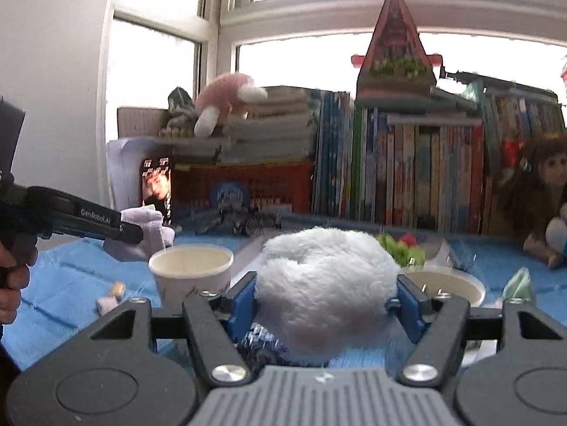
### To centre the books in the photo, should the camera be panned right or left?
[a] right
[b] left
a

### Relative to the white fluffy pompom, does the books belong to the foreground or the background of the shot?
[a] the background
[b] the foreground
a

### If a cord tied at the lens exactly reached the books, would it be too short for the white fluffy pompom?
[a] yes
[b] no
b

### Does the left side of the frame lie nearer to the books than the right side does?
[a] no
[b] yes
a

